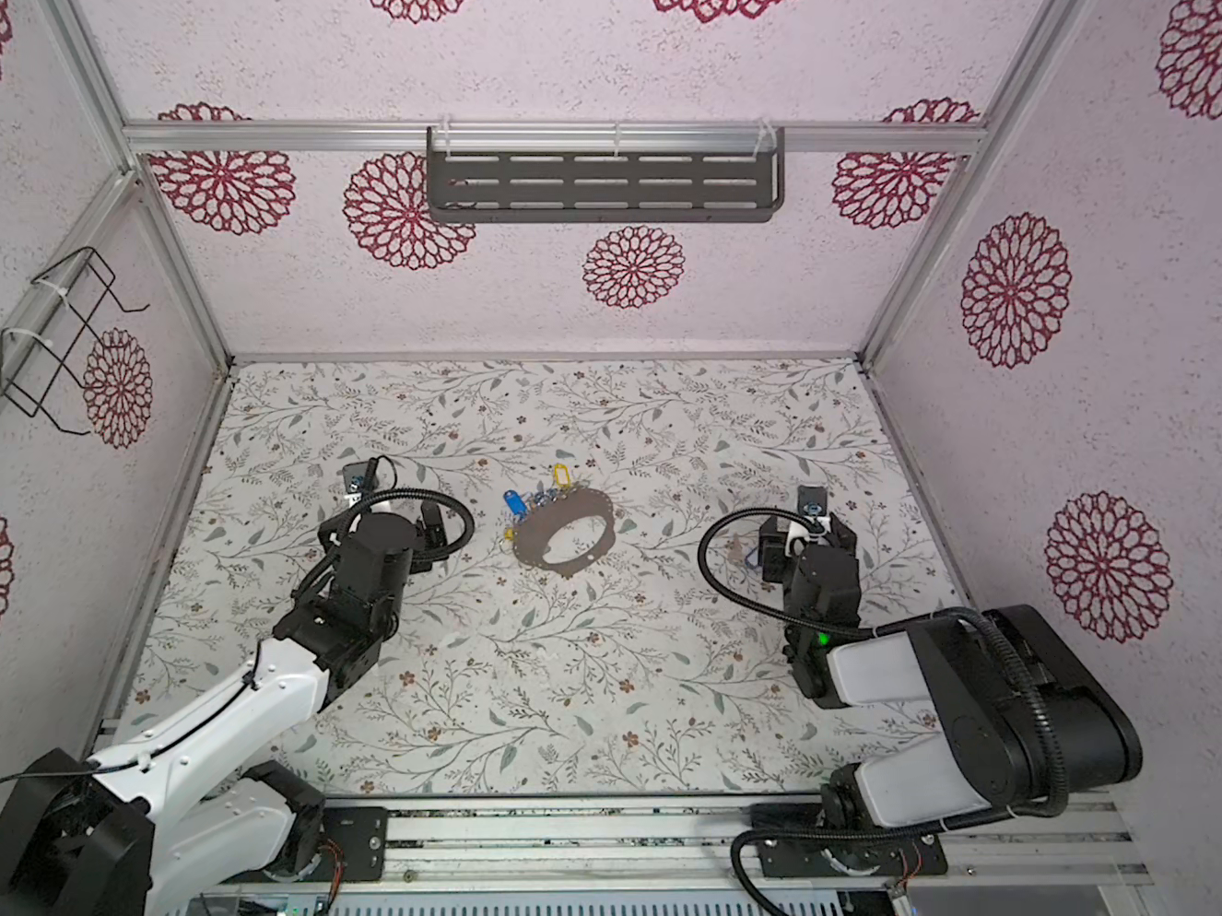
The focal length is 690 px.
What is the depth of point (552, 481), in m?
1.069
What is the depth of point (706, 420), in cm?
115.5
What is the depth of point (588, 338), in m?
1.269
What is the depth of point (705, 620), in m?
0.928
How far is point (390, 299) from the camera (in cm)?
118.2
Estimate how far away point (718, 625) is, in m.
0.924
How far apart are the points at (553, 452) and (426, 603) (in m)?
0.322
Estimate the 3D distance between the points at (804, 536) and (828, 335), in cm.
59.9
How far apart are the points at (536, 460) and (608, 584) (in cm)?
23.6
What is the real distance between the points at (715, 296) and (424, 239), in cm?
51.0
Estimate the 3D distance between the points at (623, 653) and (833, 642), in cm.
26.4
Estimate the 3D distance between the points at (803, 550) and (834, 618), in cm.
7.4
